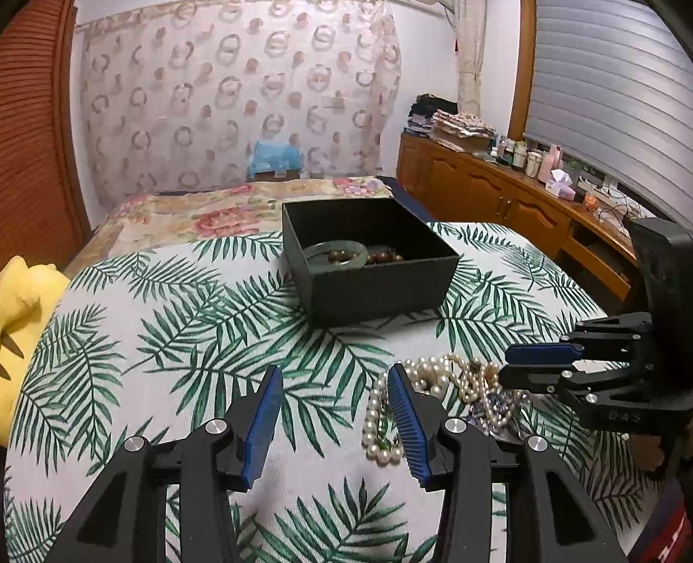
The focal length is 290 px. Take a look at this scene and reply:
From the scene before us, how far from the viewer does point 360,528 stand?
0.358 feet

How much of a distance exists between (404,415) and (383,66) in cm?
229.5

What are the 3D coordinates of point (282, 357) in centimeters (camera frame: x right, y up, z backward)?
(-4.6, -5.5, -19.9)

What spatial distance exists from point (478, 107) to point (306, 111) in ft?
4.123

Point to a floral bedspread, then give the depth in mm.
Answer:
(197, 216), 1049 mm

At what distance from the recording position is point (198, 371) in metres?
0.178

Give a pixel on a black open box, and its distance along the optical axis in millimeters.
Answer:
(370,281), 208 millimeters

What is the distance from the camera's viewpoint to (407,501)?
123 millimetres

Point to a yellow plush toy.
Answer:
(6, 337)

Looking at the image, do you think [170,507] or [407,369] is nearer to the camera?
[170,507]

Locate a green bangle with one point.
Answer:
(336,254)

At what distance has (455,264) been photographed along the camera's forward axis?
0.229 metres

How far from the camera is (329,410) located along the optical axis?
0.170 metres

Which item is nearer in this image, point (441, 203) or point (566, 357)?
point (566, 357)

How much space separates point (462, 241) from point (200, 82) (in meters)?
1.953

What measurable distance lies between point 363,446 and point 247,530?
86mm

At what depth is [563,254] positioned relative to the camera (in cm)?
104.1

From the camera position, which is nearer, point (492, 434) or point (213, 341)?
point (492, 434)

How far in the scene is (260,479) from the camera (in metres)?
0.126

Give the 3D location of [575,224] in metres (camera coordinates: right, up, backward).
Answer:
(1.012, 0.270, -0.950)

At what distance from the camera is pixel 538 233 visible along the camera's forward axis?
3.703 ft
